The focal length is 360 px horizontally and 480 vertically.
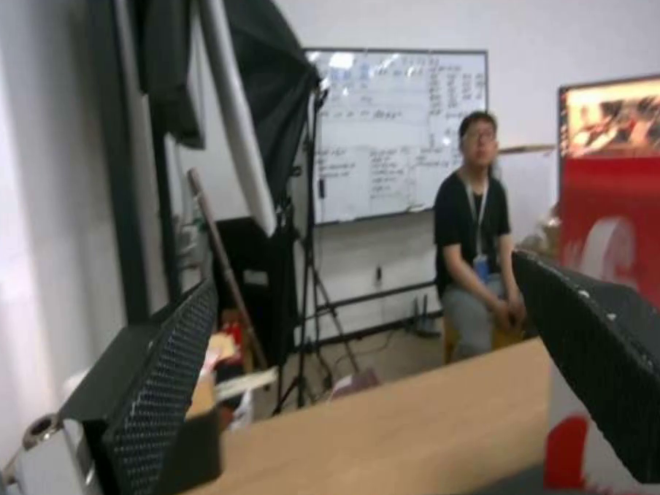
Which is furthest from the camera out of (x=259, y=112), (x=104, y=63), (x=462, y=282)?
(x=462, y=282)

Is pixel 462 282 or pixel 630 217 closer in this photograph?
pixel 630 217

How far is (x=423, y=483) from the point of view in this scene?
428 mm

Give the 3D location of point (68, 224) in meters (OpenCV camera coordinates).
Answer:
(-0.420, -0.028, 0.566)

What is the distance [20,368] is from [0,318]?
0.175 feet

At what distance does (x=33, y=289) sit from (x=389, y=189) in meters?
2.29

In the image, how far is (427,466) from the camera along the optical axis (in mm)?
451

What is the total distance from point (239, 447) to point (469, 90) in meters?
2.74

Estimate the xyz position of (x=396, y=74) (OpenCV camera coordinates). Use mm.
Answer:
(480, -926, 2521)

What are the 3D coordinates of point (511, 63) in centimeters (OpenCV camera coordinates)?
(145.6, -110.9, 280.2)

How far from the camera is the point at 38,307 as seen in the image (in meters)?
0.48

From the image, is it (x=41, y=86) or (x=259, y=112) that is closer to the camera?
(x=41, y=86)

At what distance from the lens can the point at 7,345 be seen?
447mm

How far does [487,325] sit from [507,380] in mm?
1258

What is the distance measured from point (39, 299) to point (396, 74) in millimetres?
2423

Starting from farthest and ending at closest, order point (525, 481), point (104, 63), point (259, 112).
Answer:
point (259, 112) > point (104, 63) > point (525, 481)

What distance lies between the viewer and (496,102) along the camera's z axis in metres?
2.81

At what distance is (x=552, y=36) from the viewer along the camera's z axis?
2.86 metres

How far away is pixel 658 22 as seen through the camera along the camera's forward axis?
3.06 meters

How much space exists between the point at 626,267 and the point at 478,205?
1.73 meters

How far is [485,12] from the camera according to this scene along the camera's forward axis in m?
2.71

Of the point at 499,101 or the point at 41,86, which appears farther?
the point at 499,101

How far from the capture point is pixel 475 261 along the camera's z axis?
190.3 cm
